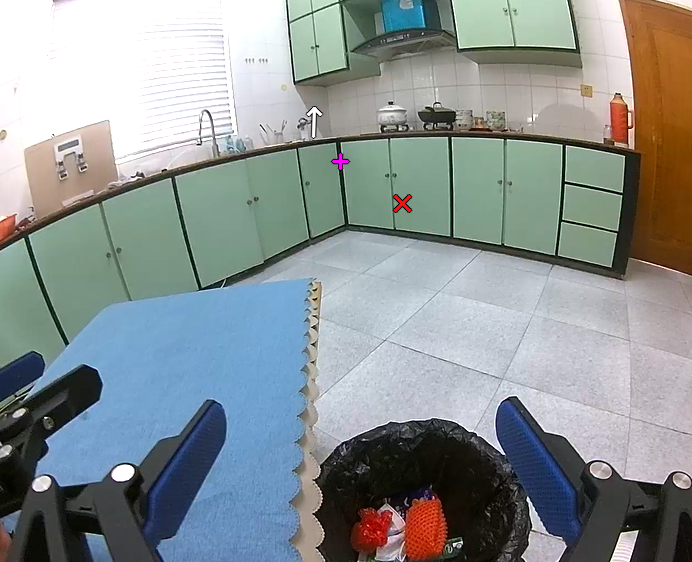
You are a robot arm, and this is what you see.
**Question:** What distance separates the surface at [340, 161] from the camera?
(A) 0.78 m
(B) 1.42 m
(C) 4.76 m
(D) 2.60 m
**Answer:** (D)

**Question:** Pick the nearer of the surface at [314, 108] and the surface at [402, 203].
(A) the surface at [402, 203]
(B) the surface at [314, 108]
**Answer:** (A)

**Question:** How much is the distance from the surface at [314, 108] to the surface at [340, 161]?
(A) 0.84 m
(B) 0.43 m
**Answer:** (A)

